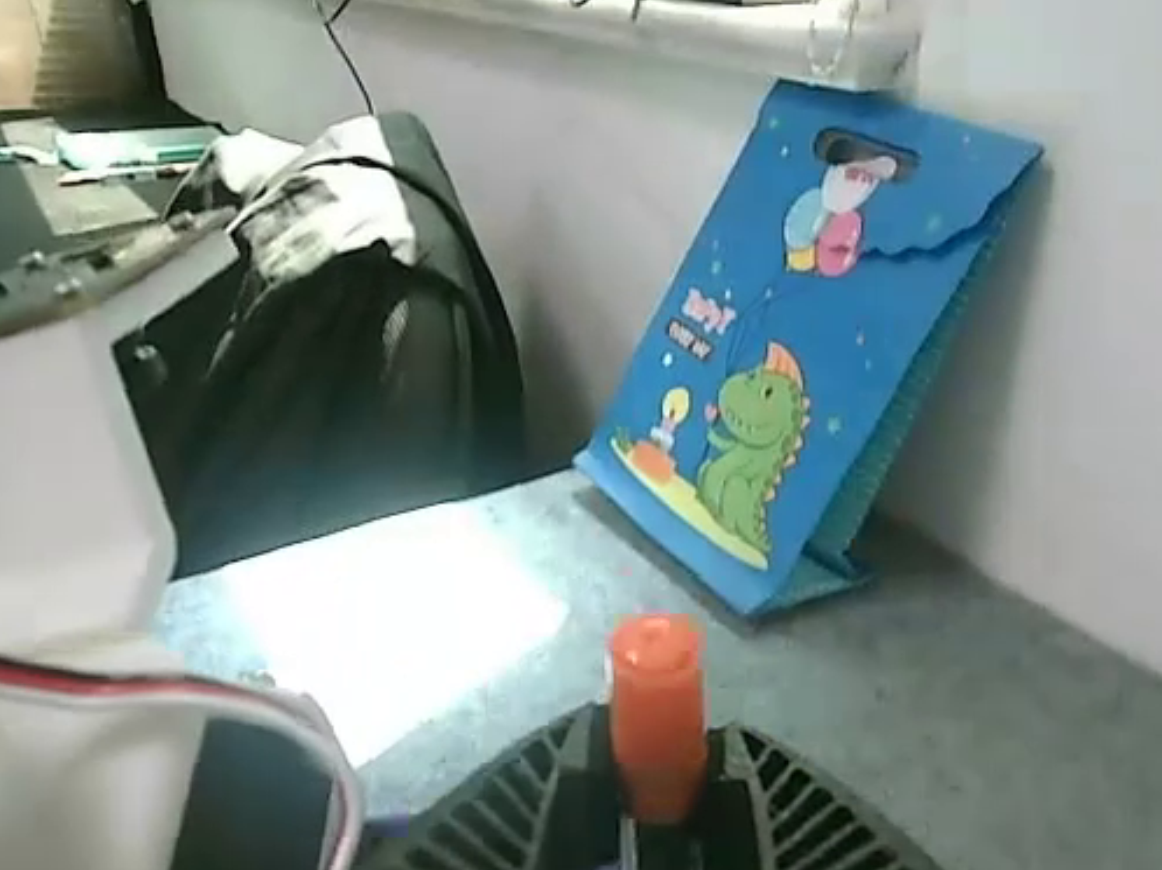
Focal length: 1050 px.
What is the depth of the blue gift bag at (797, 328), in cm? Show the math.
Physical size: about 26.7 cm
Edge pixels: (692, 575), (895, 101)
Size in the image = sqrt((895 - 692)^2 + (575 - 101)^2) = 516 px
Distance from the camera = focal length * physical size / size in the image = 1050 * 26.7 / 516 = 54.3 cm
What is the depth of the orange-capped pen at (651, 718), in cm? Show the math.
Physical size: about 1.1 cm
Edge pixels: (609, 719), (703, 717)
Size in the image = sqrt((703 - 609)^2 + (719 - 717)^2) = 94 px
Distance from the camera = focal length * physical size / size in the image = 1050 * 1.1 / 94 = 12.3 cm
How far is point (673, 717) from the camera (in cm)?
12.0
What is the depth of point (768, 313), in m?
0.573
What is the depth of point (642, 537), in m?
0.604
